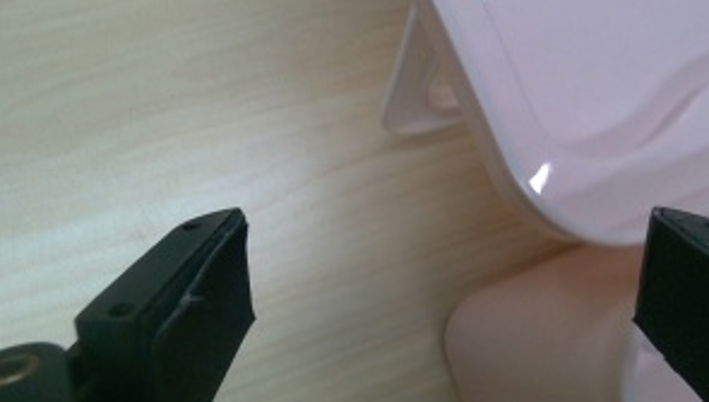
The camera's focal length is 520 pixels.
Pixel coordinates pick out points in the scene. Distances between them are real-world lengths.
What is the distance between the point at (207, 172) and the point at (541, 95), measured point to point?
roughly 0.135 m
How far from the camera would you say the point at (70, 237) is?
roughly 0.203 m
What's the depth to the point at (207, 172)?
roughly 0.216 m
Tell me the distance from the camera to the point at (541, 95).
roughly 0.142 m
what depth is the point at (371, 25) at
roughly 0.240 m
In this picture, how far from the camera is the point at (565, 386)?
roughly 0.122 m
